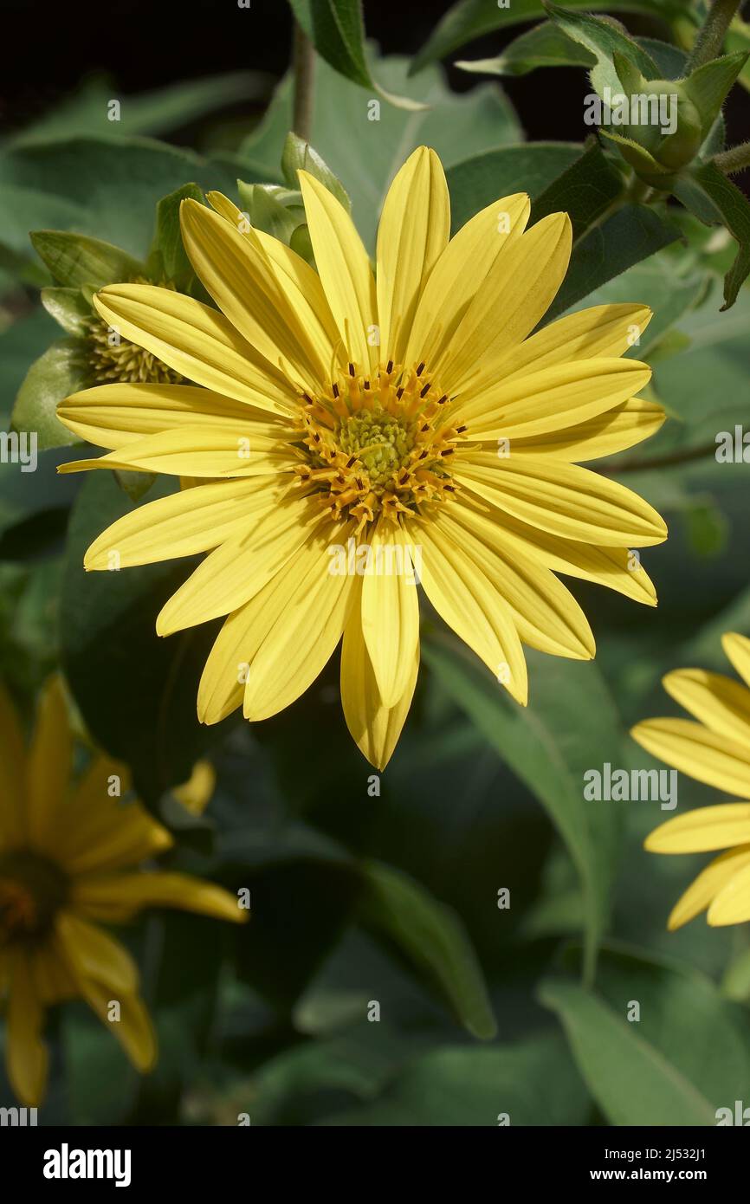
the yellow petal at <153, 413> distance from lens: 20 cm
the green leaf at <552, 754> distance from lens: 25 cm
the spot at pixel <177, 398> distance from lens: 21 cm
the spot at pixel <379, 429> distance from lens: 22 cm
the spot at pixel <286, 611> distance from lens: 20 cm
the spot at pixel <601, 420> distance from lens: 21 cm
